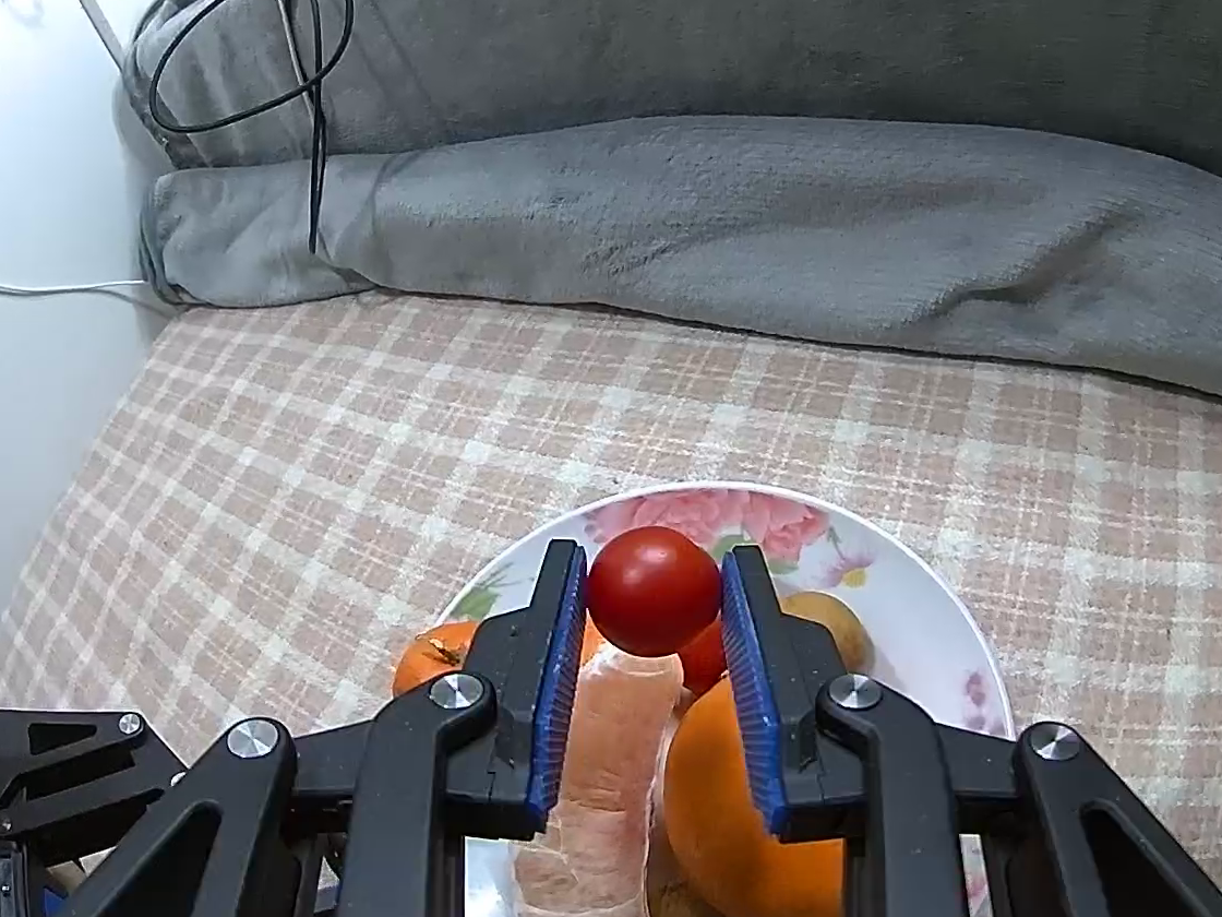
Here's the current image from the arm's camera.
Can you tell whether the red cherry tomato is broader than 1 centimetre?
Yes.

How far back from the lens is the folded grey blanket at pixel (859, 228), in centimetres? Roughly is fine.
Approx. 25 centimetres.

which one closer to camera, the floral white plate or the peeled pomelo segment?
The peeled pomelo segment.

